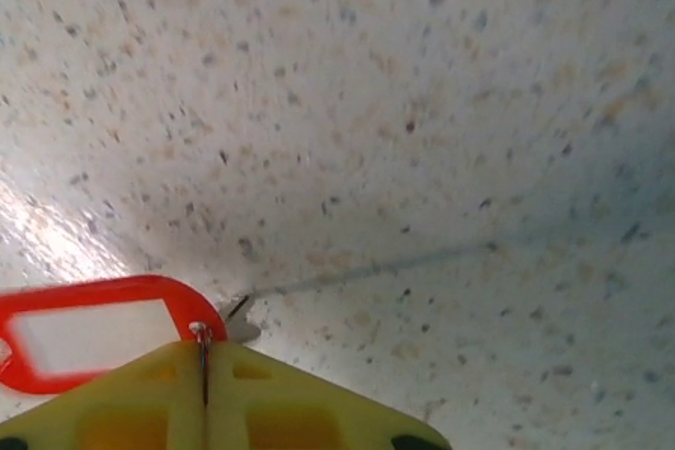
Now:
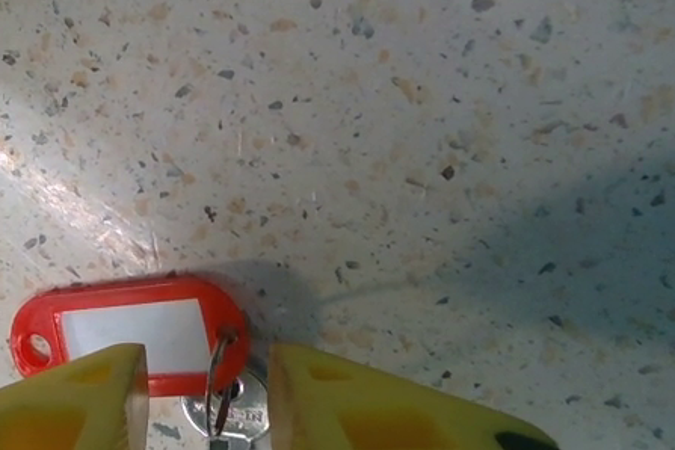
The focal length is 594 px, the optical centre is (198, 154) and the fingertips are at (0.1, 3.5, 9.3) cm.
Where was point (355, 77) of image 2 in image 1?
[341, 52]
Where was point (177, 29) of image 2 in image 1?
[206, 11]
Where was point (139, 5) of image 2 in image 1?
out of view
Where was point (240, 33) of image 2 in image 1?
[255, 16]
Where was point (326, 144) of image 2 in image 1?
[318, 102]
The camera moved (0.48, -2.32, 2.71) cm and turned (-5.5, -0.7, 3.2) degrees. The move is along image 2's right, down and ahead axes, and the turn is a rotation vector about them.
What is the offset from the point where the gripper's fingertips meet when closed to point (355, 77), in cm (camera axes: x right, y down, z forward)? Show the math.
Same point in image 1: (341, 52)
Lens distortion: small
Without the rotation = (341, 52) rotated by (5.5, 0.7, -3.2) degrees = (344, -17)
Shift in y = -17 - 77 = -94 px
Pixels from centre = -17 - 154 = -171 px
Depth = (focal length · move down - pixels from centre · move ahead) / shift = (594 · (-2.32) - (-171) · 2.71) / (-94) = (-1378.08 - (-463.41)) / (-94) = -914.67 / (-94) = 9.7 cm
Right of the camera = (x - centre x) · depth / focal length = (355 - 198) · 9.7 / 594 = 2.6 cm
Down from the camera = (y - centre y) · depth / focal length = (77 - 154) · 9.7 / 594 = -1.3 cm
Offset = (right, down, depth) - fingertips = (2.6, -1.3, 9.7) - (0.1, 3.5, 9.3) = (2.5, -4.8, 0.4) cm
Between the fingers? no
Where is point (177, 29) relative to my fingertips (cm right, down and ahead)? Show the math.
Same point in image 1: (206, 11)
Lens distortion: small
Without the rotation = (206, 11) rotated by (5.5, 0.7, -3.2) degrees = (204, -51)
Shift in y = -51 - 29 = -80 px
Pixels from centre = -51 - 154 = -205 px
Depth = (focal length · move down - pixels from centre · move ahead) / shift = (594 · (-2.32) - (-205) · 2.71) / (-80) = (-1378.08 - (-555.55)) / (-80) = -822.53 / (-80) = 10.3 cm
Right of the camera = (x - centre x) · depth / focal length = (177 - 198) · 10.3 / 594 = -0.4 cm
Down from the camera = (y - centre y) · depth / focal length = (29 - 154) · 10.3 / 594 = -2.2 cm
Offset = (right, down, depth) - fingertips = (-0.4, -2.2, 10.3) - (0.1, 3.5, 9.3) = (-0.5, -5.7, 1.0) cm
Between the fingers? no
